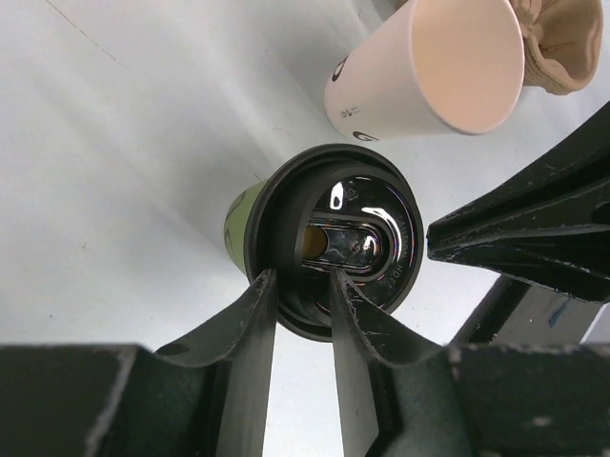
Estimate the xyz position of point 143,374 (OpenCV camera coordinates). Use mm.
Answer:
(-16, 14, 37)

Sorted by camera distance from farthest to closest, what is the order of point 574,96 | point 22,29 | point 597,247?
1. point 574,96
2. point 22,29
3. point 597,247

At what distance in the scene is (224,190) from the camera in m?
0.253

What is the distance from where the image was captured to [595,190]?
133 mm

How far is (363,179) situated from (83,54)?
18.2 cm

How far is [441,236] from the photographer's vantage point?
0.186m

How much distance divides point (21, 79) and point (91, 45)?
0.042 meters

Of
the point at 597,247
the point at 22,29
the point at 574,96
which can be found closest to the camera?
the point at 597,247

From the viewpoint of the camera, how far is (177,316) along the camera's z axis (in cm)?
24.4

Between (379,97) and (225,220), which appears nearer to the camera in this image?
(379,97)

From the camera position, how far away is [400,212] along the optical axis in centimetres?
16.8

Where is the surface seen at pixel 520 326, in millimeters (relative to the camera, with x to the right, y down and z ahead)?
(228, 101, 395)

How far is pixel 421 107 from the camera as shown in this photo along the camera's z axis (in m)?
0.193

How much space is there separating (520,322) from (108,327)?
391 millimetres

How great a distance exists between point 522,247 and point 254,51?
20.9 cm

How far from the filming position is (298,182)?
0.153m

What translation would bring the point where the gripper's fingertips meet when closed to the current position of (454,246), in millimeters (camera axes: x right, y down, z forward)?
(71, -11, 26)

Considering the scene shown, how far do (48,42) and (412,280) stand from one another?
0.770ft

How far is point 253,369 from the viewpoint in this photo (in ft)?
0.272

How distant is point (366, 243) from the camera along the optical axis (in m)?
0.163

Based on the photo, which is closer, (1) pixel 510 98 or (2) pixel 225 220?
(1) pixel 510 98

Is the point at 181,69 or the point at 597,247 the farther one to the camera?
the point at 181,69

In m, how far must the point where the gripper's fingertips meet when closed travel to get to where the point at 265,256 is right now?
0.018

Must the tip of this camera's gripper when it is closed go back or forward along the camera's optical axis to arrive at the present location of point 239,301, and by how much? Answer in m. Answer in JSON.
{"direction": "back", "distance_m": 0.040}

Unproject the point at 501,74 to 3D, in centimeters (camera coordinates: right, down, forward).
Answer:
(11.7, -9.5, 22.2)

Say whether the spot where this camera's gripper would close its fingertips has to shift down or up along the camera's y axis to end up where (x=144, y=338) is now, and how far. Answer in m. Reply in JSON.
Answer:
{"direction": "down", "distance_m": 0.050}

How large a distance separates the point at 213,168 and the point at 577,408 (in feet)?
0.792
